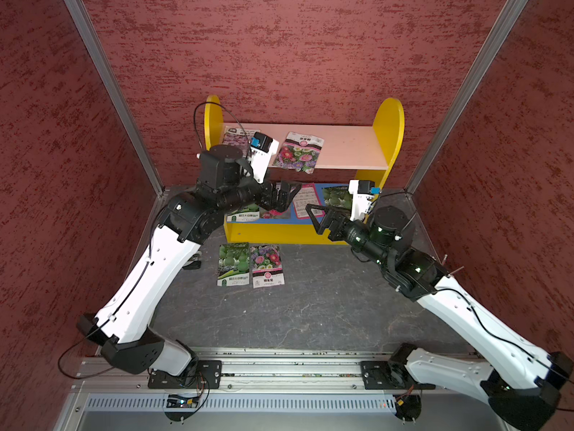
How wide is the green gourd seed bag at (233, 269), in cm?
11.7
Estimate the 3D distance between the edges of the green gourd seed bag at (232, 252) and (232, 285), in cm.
12.7
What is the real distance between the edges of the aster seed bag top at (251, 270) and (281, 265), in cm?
11.4
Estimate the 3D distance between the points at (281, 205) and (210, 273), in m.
0.55
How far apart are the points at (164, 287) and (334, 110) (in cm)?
83.3
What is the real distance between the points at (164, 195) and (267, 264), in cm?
62.2
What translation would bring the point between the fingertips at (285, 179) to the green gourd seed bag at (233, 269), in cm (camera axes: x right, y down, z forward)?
-17.4, 28.8, 34.9
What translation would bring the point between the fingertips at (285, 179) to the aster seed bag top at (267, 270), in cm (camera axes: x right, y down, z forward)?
-5.0, 29.0, 33.9
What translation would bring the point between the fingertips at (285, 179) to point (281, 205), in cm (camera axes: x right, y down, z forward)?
-1.1, 6.3, -8.0
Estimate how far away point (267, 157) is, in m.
0.52
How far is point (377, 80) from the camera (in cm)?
88.0
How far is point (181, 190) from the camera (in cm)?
123.1
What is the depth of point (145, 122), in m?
1.00
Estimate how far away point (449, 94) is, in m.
0.93
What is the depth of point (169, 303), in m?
0.89
